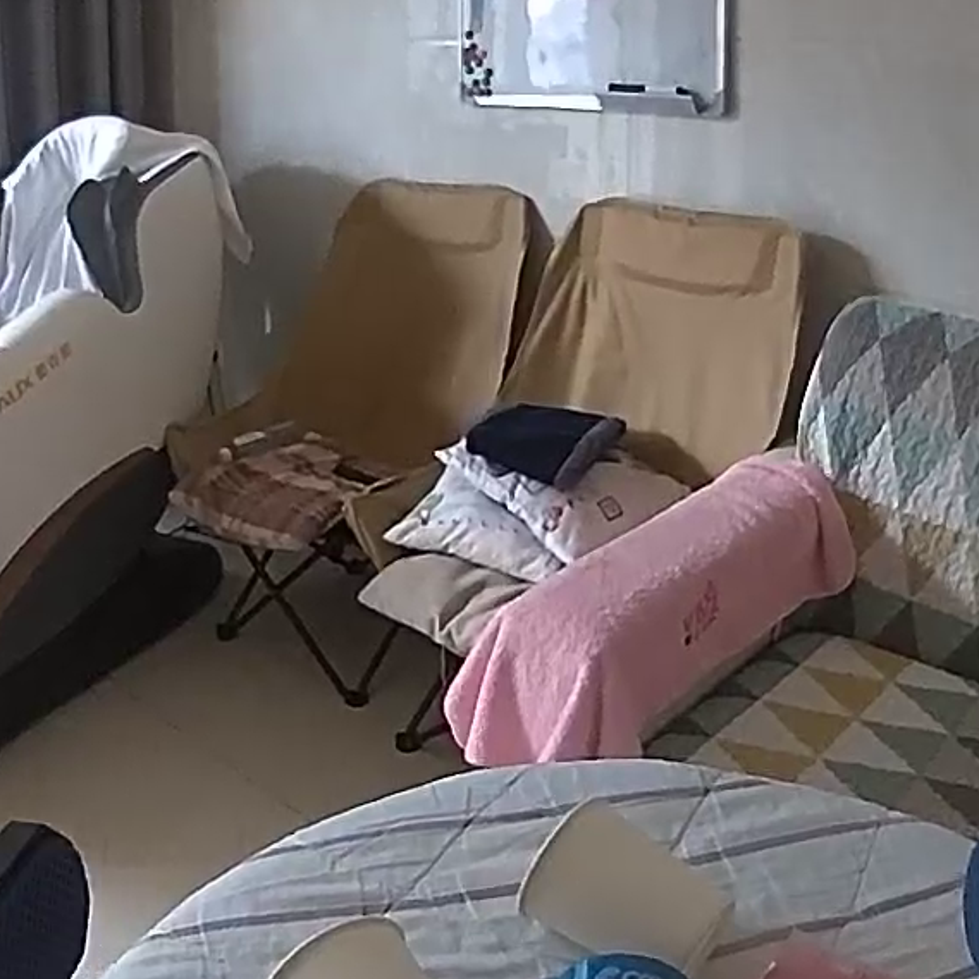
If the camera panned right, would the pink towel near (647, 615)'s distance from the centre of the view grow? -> No
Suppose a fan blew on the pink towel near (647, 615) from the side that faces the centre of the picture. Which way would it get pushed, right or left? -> Right
